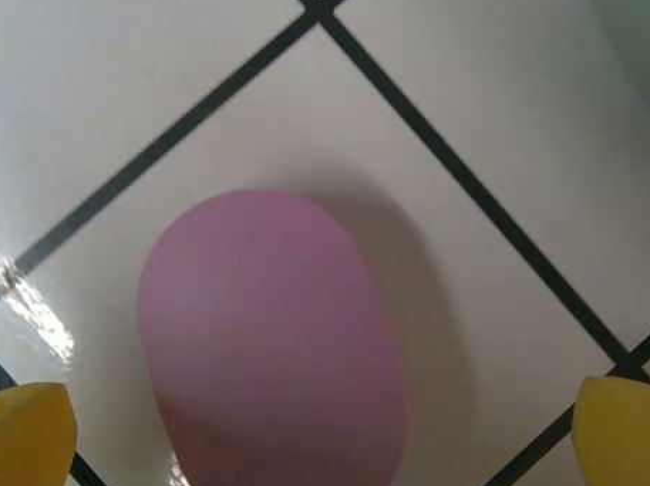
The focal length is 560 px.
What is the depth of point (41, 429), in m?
0.08
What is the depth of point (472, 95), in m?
0.12
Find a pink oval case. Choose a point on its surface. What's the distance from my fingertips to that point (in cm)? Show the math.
Where the fingertips would meet: at (323, 410), depth ~ 9.3 cm
Pink oval case: at (269, 326), depth ~ 9.5 cm
Forward = object depth - fingertip depth = 9.5 - 9.3 = 0.2 cm
Right of the fingertips ~ -0.9 cm
Down from the fingertips ~ -1.4 cm
Total distance = sqrt(forward**2 + right**2 + down**2) = sqrt(0.2**2 + (-0.9)**2 + (-1.4)**2) = 1.7 cm
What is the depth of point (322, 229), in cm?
9.5
